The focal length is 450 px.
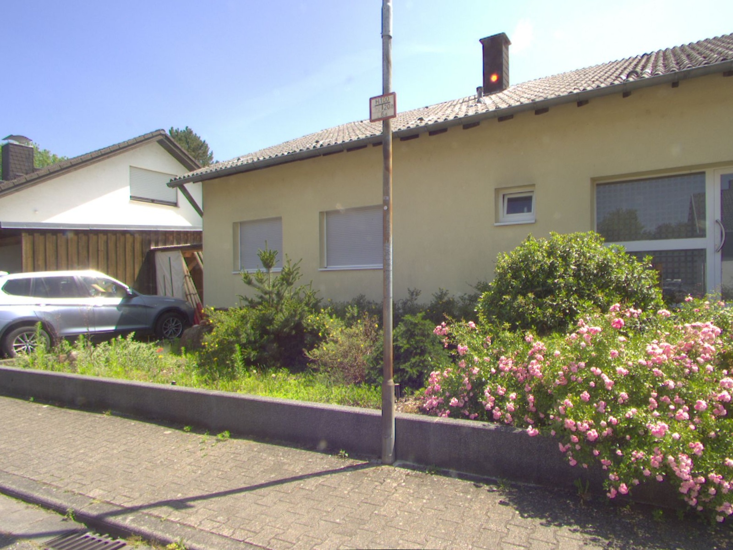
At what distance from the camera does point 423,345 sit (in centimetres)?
520

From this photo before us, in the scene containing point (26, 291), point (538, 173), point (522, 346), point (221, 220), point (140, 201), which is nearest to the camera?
point (522, 346)

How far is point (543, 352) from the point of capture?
359cm

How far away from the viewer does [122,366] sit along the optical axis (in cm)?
667

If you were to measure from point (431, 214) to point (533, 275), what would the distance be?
3.81m

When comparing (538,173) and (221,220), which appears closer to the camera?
(538,173)

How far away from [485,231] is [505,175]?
3.12 ft

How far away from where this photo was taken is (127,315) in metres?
10.2

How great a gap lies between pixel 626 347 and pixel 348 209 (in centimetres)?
705

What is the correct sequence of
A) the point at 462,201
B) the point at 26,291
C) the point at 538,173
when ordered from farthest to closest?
1. the point at 26,291
2. the point at 462,201
3. the point at 538,173

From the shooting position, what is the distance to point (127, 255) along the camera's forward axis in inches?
533

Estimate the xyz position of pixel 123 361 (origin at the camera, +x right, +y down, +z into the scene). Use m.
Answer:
(-3.66, 1.26, 6.98)

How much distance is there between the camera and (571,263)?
4.40m

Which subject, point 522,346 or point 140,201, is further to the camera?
point 140,201

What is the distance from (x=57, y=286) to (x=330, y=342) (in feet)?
23.5

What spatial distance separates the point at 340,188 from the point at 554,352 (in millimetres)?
6665

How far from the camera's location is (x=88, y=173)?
1582cm

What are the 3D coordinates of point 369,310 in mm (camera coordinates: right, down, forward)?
(49, 571, 7499)

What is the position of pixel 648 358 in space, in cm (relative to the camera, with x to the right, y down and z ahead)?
(197, 56, 303)

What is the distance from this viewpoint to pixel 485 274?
7703mm

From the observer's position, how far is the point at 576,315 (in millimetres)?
4158

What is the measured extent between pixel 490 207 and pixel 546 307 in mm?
3694

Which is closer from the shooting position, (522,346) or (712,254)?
(522,346)
